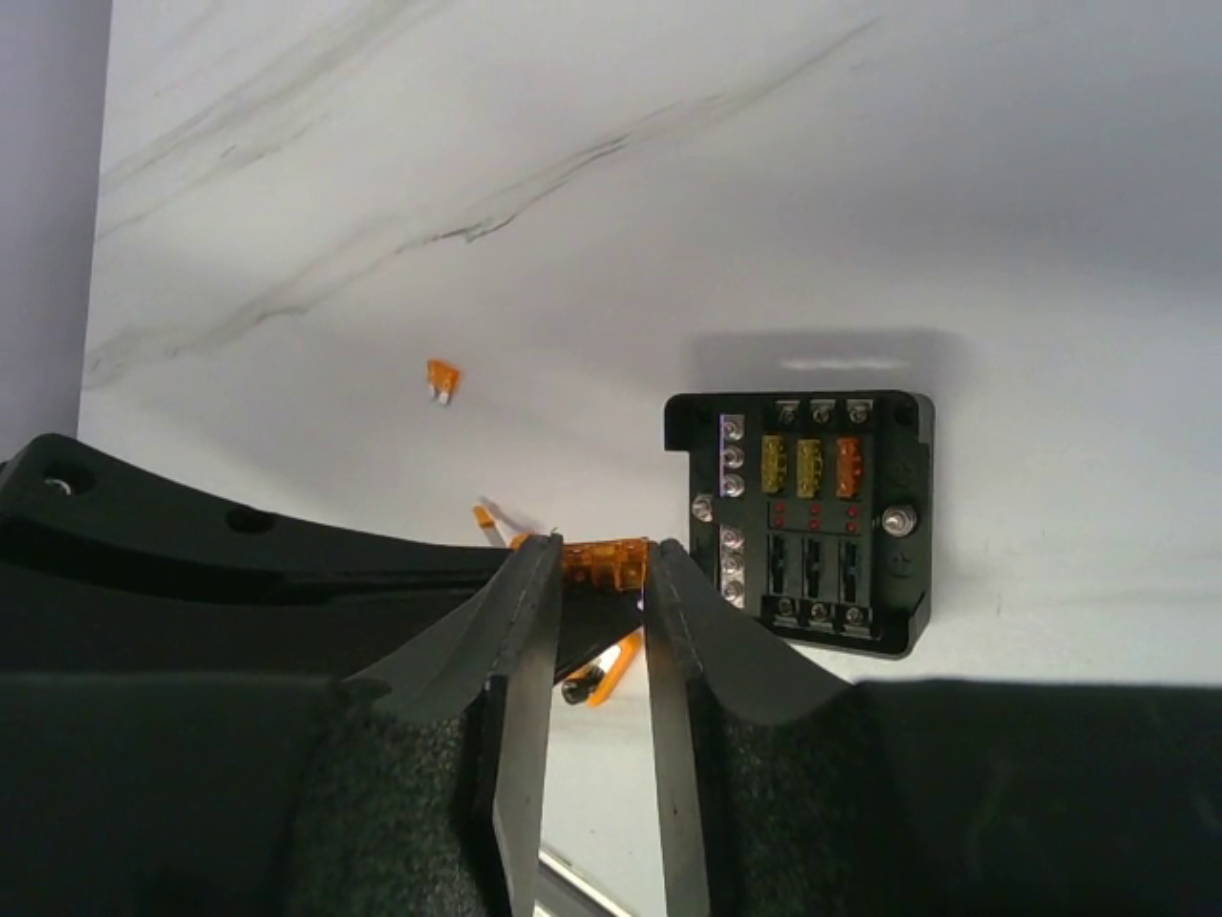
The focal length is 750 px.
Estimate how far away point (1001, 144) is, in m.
0.238
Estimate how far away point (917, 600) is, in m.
0.247
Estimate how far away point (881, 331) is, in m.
0.262
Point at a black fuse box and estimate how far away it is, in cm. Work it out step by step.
Pixel: (808, 482)
Edge pixels: (799, 392), (799, 639)
Span in the image = 639 - 392 = 247 px
Physical span ≈ 8.5 cm
Distance from the camera = focal length × physical span / span in the image = 750 × 8.5 / 247 = 25.8 cm
